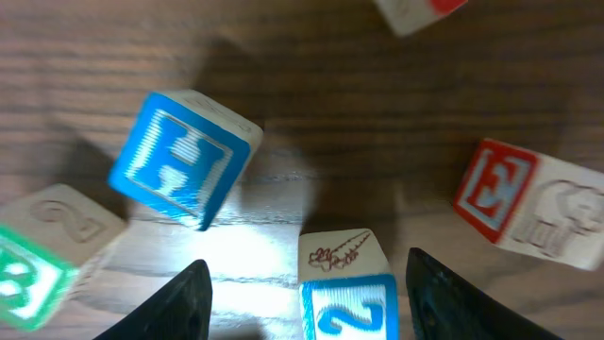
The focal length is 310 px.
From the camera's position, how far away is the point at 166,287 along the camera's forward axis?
0.074 meters

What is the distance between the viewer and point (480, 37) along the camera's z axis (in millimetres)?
104

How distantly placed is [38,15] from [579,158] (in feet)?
0.654

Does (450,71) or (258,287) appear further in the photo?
(258,287)

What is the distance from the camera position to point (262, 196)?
11.7 cm

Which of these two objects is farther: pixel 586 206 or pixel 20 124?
pixel 20 124

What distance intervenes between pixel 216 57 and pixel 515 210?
105 millimetres

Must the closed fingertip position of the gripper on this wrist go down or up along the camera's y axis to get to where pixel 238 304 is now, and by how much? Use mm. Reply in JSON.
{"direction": "down", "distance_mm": 23}

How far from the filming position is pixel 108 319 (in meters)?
0.131

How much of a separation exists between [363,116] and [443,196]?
0.146 ft

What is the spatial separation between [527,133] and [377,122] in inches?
2.20

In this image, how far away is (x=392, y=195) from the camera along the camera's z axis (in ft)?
0.386

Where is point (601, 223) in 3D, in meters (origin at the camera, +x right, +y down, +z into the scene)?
(0.087, 0.016, 0.087)

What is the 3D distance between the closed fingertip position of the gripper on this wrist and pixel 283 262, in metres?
0.030

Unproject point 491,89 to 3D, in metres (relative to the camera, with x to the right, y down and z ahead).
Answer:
(0.068, -0.028, 0.108)

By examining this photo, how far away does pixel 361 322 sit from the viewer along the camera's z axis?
0.096 m

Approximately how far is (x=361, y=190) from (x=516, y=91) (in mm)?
65

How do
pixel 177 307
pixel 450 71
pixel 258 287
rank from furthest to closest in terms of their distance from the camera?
1. pixel 258 287
2. pixel 450 71
3. pixel 177 307

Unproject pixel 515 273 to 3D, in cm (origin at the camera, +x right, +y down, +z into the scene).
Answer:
(9.1, 4.4, 12.7)

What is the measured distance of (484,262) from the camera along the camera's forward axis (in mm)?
126

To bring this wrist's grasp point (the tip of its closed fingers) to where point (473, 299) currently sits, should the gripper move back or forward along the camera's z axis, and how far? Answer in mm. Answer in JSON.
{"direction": "back", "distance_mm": 31}

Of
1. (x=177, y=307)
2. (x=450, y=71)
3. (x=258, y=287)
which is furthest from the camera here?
(x=258, y=287)

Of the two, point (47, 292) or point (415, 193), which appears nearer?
point (47, 292)

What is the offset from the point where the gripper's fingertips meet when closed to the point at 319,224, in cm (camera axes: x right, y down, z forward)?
(0.8, -1.3, 2.5)

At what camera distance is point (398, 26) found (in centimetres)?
9.9

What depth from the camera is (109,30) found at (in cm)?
10.2

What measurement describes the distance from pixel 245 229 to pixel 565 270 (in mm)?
134
